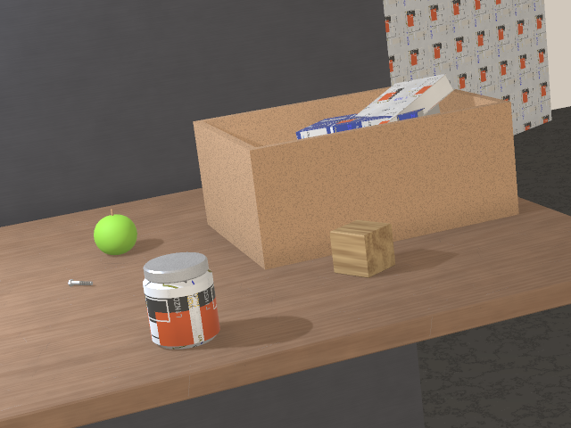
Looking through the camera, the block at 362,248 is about 5.0 feet away.
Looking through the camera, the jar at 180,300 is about 4.4 feet away.
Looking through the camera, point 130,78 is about 6.8 feet away.
